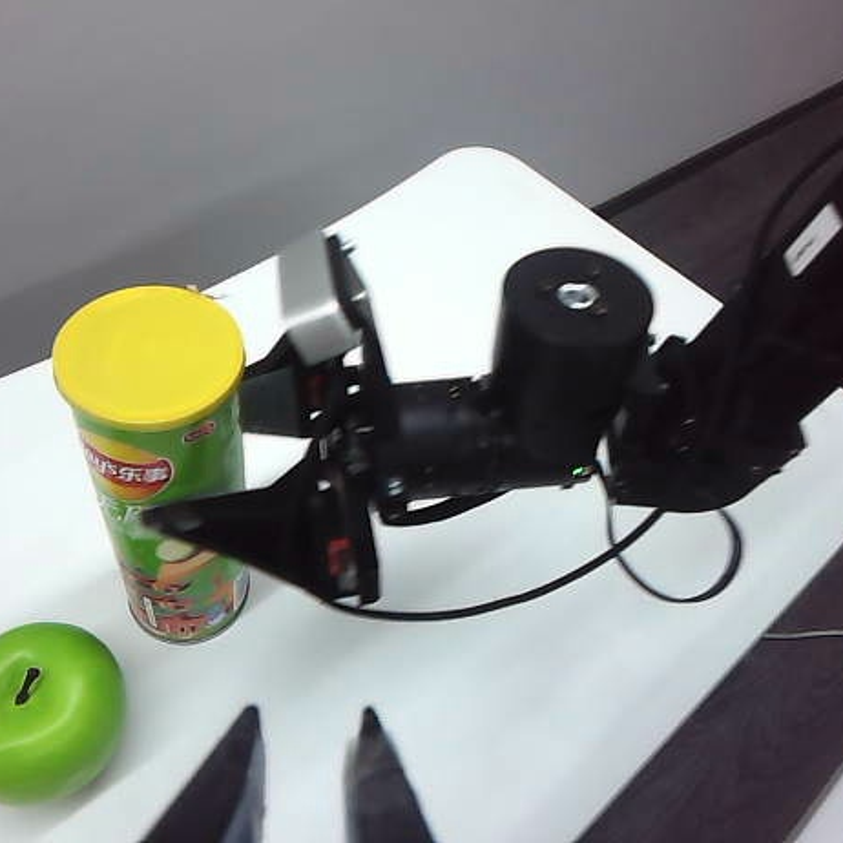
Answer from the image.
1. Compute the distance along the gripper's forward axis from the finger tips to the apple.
0.197 meters
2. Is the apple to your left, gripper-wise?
yes
